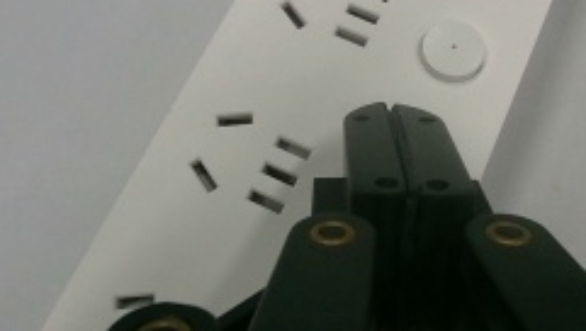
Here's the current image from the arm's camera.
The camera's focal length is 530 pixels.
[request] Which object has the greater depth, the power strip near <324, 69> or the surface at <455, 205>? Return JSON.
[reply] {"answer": "power strip near <324, 69>"}
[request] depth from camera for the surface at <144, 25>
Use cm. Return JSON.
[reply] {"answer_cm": 16.2}
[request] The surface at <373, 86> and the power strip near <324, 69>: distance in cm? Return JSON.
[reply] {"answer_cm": 1.2}
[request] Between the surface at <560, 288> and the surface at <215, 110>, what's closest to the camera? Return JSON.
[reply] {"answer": "surface at <560, 288>"}
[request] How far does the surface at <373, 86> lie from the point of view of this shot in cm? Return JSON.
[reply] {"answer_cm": 11.8}
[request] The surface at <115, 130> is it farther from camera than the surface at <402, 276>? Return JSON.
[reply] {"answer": true}
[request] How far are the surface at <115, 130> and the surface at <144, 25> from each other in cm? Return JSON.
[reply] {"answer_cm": 3.3}
